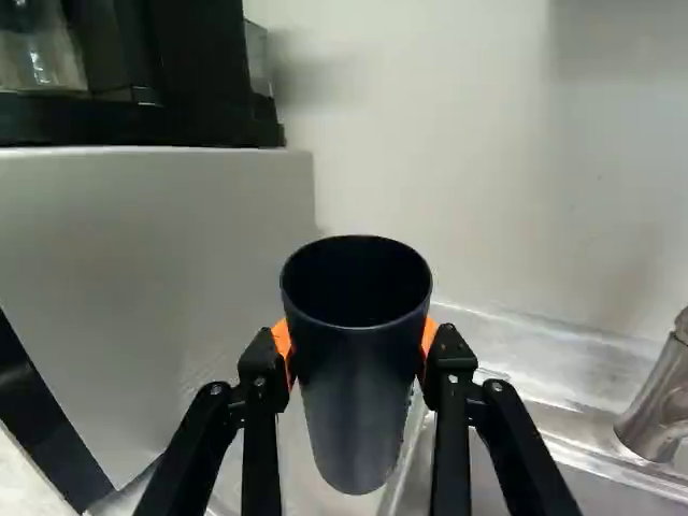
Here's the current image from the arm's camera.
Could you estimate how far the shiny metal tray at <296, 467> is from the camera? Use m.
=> 0.284 m.
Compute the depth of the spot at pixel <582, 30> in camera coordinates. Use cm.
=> 27.2 cm.
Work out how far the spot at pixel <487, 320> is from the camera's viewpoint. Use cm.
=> 40.9 cm.
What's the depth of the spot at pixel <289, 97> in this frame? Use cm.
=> 45.0 cm.
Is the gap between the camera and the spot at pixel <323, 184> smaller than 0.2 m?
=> No.
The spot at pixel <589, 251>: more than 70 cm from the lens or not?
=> No.
